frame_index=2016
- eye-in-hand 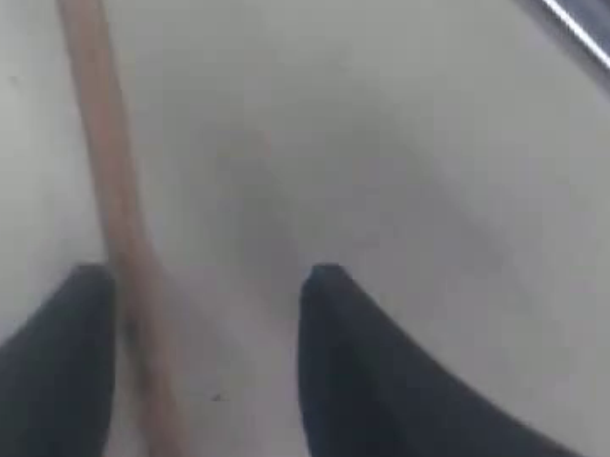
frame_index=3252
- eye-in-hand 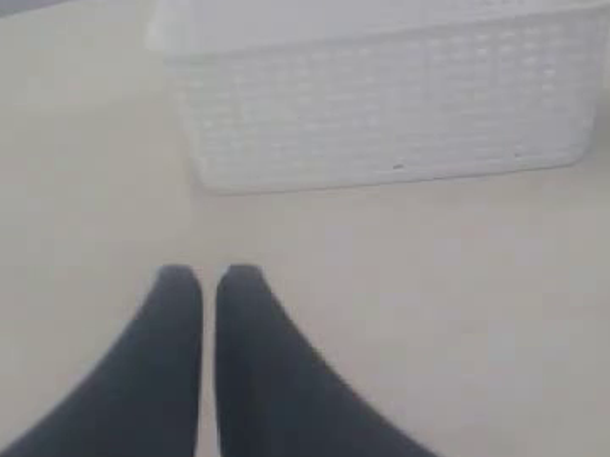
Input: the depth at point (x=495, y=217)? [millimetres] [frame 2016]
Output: 138mm
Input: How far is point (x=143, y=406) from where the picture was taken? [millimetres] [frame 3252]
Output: 79mm
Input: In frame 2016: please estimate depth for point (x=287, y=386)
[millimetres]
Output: 139mm
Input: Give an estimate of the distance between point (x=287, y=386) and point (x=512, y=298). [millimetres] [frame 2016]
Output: 38mm
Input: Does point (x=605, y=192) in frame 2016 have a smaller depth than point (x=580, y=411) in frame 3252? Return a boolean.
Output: true
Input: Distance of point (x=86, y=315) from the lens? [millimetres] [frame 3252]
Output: 378mm
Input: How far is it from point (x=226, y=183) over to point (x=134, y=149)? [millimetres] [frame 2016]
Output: 16mm
